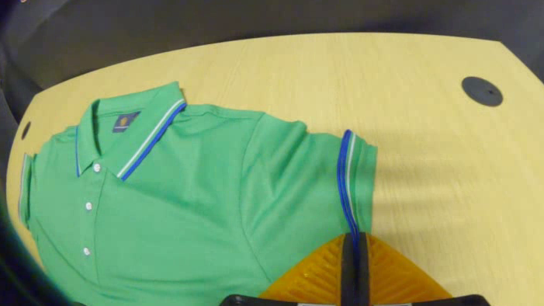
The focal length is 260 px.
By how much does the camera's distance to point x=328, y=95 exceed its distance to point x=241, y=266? How much farther point x=328, y=95 is than point x=241, y=266 from the camera: 2.8 inches.
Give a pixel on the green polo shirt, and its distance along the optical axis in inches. x=167, y=208, 7.2 inches
